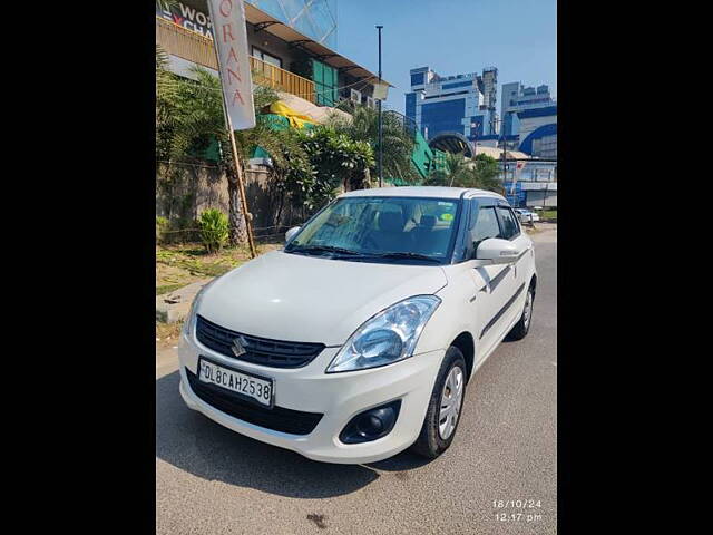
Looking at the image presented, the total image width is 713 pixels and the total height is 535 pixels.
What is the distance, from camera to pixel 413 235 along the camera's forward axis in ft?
9.75

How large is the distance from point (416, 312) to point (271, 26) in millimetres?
17582

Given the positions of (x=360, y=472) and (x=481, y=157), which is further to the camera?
(x=481, y=157)

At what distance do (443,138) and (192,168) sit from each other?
113ft

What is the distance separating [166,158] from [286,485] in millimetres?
7467

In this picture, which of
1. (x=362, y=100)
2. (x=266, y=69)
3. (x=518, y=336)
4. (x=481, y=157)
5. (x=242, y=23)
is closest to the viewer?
(x=518, y=336)

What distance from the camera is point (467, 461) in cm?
232

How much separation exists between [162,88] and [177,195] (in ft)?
7.15

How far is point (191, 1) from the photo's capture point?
13742 mm

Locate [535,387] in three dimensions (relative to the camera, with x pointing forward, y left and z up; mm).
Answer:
(3277, -1421, -952)

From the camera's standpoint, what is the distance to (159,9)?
29.7 ft

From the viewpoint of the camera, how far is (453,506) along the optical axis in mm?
1995

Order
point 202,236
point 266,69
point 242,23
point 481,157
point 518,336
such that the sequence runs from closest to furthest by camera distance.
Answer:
point 518,336 < point 242,23 < point 202,236 < point 266,69 < point 481,157

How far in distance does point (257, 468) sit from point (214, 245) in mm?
6639

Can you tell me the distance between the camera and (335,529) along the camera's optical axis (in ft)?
6.01

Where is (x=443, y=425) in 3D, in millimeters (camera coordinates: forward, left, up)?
(2326, -493, -889)

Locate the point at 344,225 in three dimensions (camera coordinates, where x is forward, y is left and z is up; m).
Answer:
(3.28, 0.09, 0.33)

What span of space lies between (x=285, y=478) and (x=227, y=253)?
6.77m

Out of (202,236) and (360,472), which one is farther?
(202,236)

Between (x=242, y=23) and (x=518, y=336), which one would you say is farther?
(x=242, y=23)

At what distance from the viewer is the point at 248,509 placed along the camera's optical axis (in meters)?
1.92

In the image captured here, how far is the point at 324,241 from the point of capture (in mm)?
3170

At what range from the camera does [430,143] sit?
129 feet
